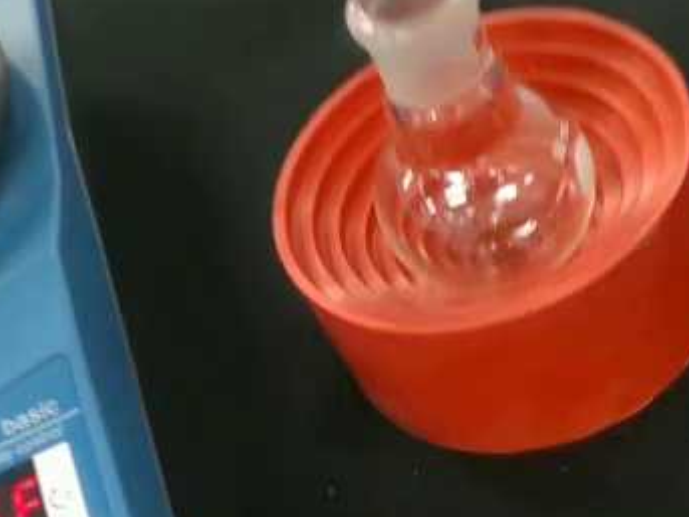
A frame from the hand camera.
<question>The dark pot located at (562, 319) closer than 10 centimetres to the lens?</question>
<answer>not in view</answer>
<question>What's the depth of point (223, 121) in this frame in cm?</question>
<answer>39.3</answer>
